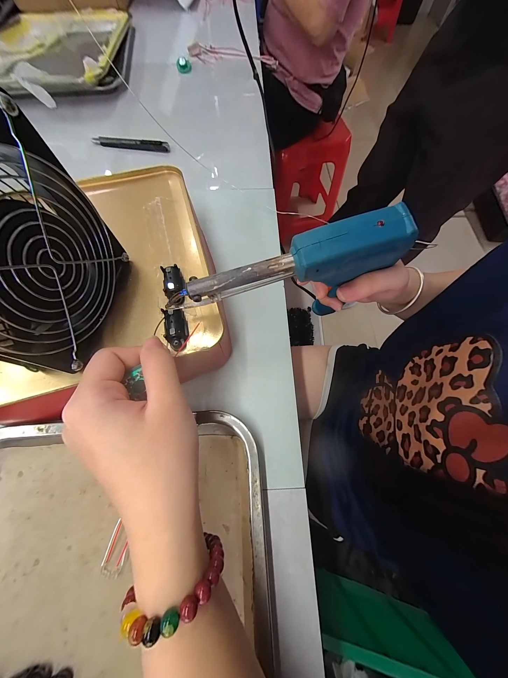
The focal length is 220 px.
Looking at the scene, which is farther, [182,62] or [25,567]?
[182,62]

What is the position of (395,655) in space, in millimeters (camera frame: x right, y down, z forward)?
(229, 511, 352)

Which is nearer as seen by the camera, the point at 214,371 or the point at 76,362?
the point at 76,362

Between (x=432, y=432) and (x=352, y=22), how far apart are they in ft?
3.444

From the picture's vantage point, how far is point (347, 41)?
2.136 feet

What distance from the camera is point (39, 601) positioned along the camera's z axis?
0.544 ft

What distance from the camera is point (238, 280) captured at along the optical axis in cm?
15.6

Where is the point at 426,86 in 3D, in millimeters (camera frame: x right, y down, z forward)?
(388, -567, 490)

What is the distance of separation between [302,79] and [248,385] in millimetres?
983

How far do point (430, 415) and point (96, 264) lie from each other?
31.6 centimetres

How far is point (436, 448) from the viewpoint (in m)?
0.187

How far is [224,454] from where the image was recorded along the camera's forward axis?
0.207 metres

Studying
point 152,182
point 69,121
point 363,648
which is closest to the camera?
point 152,182

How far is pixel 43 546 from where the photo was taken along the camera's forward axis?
180 millimetres

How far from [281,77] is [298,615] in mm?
1151

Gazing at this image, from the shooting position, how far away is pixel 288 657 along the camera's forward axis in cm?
16.2

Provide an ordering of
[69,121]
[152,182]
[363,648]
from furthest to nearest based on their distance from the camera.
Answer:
[69,121]
[363,648]
[152,182]

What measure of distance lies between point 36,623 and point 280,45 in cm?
122.5

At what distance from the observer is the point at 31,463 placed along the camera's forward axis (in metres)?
0.200

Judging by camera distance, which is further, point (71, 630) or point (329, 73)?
point (329, 73)

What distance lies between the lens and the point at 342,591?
469 millimetres

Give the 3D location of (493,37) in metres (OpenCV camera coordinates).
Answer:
(0.443, -0.556, 0.401)

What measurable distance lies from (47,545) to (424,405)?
1.165ft
